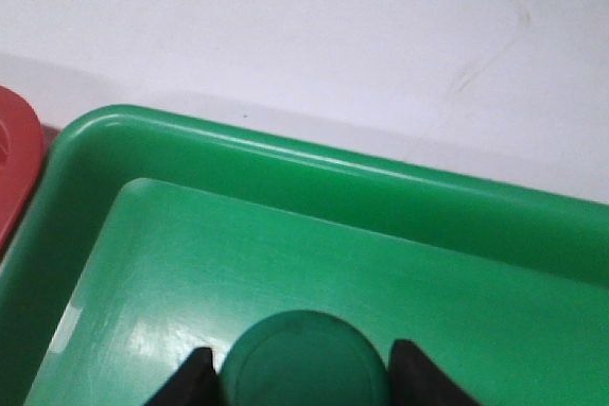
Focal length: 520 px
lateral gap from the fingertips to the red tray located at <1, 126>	left by 120 mm
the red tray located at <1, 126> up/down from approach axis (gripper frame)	up by 41 mm
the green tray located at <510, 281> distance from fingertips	110 mm
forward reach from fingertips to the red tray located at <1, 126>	110 mm
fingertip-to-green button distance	6 mm
